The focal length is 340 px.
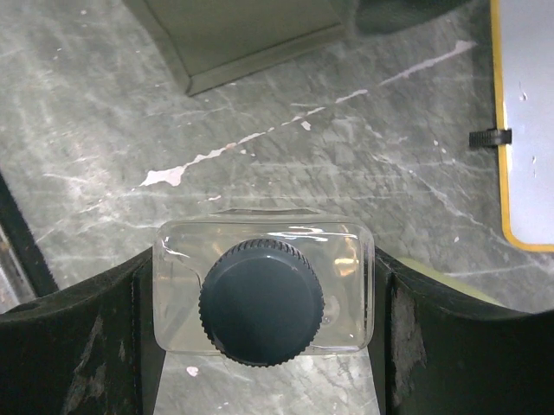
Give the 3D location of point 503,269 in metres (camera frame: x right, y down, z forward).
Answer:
(0.213, 0.062, 0.327)

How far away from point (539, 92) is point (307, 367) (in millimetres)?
310

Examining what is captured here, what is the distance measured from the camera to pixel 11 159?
28.4cm

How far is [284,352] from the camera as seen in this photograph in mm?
93

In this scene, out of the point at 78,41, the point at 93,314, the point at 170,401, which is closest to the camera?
the point at 93,314

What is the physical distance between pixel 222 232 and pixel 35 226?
263mm

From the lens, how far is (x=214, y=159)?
0.298 m

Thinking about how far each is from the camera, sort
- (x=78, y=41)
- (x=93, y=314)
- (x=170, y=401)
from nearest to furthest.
1. (x=93, y=314)
2. (x=78, y=41)
3. (x=170, y=401)

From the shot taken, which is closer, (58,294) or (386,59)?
(58,294)

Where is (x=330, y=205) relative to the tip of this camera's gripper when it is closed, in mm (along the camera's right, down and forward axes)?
(45, -17, 159)

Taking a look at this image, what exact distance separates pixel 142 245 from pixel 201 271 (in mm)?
212

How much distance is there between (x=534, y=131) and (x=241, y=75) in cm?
25.0

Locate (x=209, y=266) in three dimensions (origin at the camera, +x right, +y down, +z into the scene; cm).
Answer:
(-2.4, 2.0, 10.9)

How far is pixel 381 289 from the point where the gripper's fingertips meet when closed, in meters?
0.053

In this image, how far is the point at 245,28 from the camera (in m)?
0.282

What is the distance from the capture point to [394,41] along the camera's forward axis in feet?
0.999

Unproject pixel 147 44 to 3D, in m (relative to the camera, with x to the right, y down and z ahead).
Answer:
(-0.116, -0.137, 0.287)

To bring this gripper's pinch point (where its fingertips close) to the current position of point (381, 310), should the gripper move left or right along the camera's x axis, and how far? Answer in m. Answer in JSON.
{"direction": "right", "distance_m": 0.035}

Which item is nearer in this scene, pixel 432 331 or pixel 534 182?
pixel 432 331

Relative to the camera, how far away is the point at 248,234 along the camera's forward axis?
110mm

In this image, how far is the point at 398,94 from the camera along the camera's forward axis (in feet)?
1.010

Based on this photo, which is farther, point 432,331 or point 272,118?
point 272,118

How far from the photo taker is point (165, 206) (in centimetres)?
29.7

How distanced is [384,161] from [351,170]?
0.107ft

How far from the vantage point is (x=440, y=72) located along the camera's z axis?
1.016ft

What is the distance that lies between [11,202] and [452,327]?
34.8 centimetres

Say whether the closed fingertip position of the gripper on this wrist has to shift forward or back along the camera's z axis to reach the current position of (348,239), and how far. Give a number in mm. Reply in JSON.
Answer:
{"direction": "back", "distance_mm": 39}
